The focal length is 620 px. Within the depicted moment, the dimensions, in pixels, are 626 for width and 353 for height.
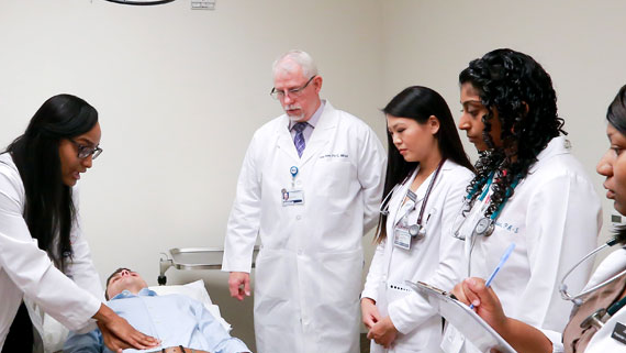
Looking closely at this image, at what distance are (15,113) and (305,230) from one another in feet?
5.44

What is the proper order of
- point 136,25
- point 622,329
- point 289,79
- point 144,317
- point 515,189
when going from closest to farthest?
point 622,329, point 515,189, point 144,317, point 289,79, point 136,25

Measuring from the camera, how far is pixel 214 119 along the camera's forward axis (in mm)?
3424

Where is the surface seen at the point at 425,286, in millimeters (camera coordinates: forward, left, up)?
(1160, -203, -201)

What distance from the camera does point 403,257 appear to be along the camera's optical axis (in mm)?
2134

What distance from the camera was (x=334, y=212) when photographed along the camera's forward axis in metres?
2.52

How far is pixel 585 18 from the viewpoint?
2411 mm

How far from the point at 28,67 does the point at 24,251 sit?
5.44ft

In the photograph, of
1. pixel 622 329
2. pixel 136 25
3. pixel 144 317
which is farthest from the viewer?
pixel 136 25

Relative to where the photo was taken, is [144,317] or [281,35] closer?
[144,317]

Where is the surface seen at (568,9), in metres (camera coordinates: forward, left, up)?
(2.48, -0.96, 0.63)

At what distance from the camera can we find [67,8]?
122 inches

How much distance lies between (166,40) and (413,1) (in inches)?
53.0

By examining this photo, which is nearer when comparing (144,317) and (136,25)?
(144,317)

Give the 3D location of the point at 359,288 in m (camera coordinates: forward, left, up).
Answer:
(2.56, -0.19, -0.46)

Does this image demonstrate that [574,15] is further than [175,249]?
No

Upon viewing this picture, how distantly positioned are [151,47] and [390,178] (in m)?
1.63

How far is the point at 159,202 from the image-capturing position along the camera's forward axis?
3338 millimetres

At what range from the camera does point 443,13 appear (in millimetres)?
3219

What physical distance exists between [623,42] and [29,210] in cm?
206

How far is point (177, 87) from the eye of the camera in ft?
10.9

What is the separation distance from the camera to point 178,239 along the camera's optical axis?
338 cm

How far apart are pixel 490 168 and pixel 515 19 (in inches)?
49.5
